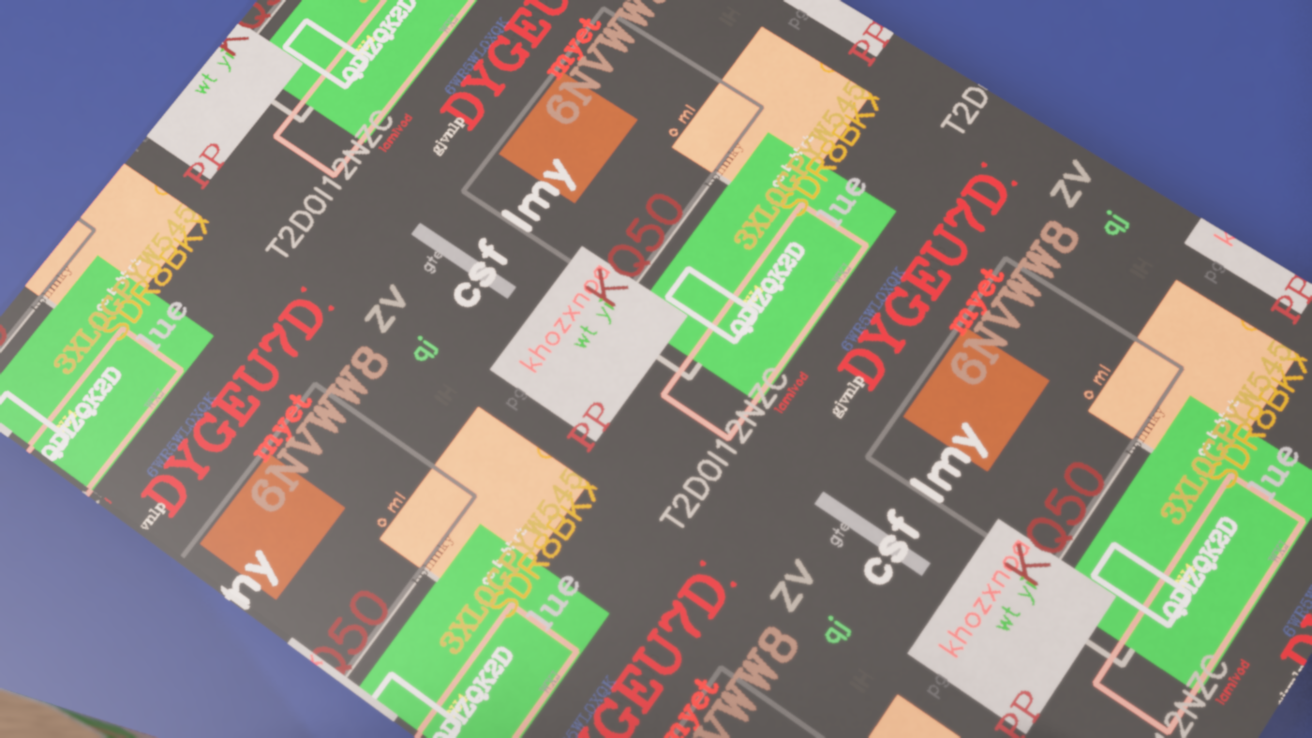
**Question:** Distance of the surface at 976,456 from the lens? A rough figure will do. Tell me briefly.
**Answer:** Estimated at 0.27m.

**Question:** Find the depth of the surface at 903,542. A rough figure will do. Tell me briefly.
**Answer:** Depth: 0.27m.

**Question:** Estimate the distance from the camera to the surface at 1012,200. A rough figure will do. Tell me briefly.
**Answer:** 0.28m, roughly.

**Question:** how far is it the surface at 1012,200 to the surface at 1114,546
A rough figure will do. Tell me briefly.
**Answer:** It's about 0.05m.

**Question:** If I'm looking through this camera, how far away is the surface at 62,435? A rough figure will do. Tell me briefly.
**Answer:** Roughly 0.28m from the viewpoint.

**Question:** Work out how far the surface at 738,279 is from the camera's viewpoint. A rough figure will do. Tell me briefly.
**Answer:** It's 0.28m away.

**Question:** Along the viewing direction, how far away is the surface at 620,276? A rough figure will do. Tell me briefly.
**Answer:** 0.29m, roughly.

